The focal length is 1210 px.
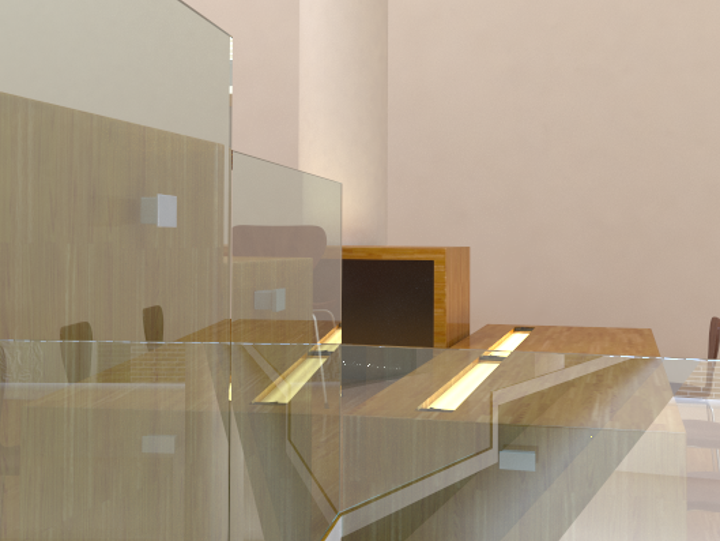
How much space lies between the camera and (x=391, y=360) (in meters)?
2.80

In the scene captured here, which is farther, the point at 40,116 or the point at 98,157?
the point at 98,157

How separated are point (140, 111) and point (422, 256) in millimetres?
3456

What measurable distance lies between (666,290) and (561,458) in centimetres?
453

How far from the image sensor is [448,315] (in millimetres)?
4782

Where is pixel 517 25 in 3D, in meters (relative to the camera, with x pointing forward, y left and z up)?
(7.15, -0.93, 1.45)

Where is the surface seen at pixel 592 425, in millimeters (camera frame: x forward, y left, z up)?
(2676, -497, -331)

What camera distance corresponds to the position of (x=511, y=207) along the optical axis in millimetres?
7191

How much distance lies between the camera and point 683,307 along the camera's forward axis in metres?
7.01

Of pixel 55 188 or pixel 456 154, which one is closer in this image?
pixel 55 188

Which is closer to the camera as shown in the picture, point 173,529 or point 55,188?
point 55,188

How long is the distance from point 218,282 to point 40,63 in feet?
2.27

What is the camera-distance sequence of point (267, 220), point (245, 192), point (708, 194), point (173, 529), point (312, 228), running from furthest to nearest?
point (708, 194) → point (312, 228) → point (267, 220) → point (245, 192) → point (173, 529)

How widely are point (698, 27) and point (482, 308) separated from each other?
201cm

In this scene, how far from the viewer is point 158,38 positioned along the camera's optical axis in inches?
54.6

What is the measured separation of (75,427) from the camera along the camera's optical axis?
45.0 inches

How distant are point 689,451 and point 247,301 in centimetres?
119

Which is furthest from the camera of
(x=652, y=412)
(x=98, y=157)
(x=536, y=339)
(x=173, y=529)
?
(x=536, y=339)

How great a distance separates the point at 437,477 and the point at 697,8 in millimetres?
4917

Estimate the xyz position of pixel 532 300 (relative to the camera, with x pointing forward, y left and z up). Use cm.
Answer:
(718, -100, -17)

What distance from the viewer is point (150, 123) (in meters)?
1.36

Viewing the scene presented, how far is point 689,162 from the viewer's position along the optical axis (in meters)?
6.98

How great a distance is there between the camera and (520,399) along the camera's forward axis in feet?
8.91
